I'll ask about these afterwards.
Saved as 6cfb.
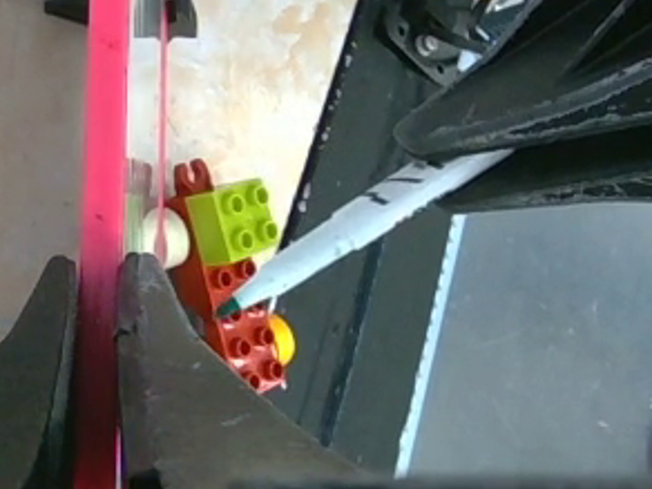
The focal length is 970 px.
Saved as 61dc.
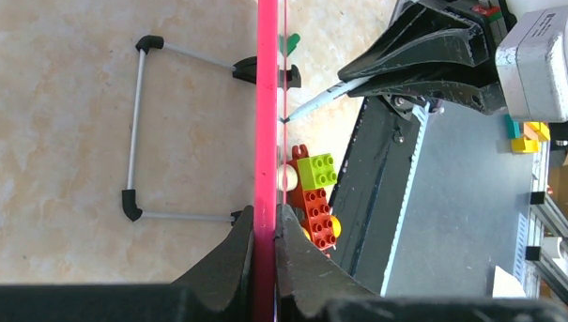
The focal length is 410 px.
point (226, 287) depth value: 7.6 cm.
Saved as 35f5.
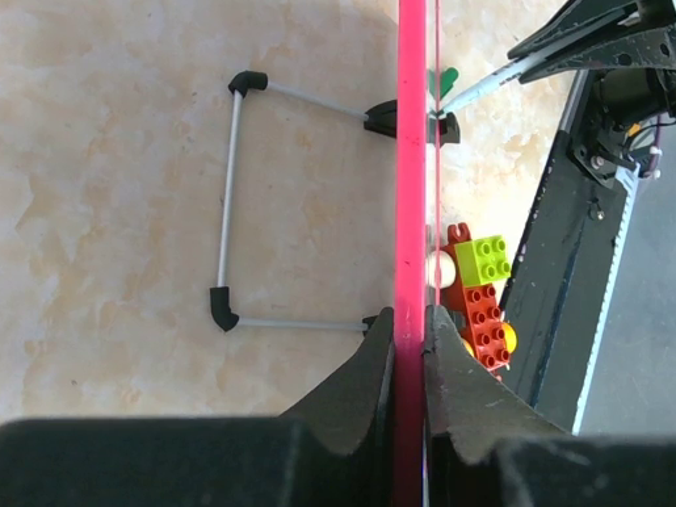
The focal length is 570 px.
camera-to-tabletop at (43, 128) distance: 30.1 cm.
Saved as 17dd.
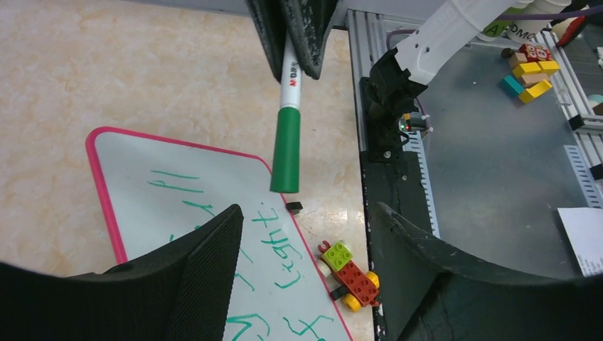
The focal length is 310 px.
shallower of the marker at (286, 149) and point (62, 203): The marker at (286, 149).
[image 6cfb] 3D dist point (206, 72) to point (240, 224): 9.8 cm.
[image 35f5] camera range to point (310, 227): 37.1 cm.
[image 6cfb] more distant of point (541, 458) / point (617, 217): Point (617, 217).
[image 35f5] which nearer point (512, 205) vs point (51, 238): Point (51, 238).
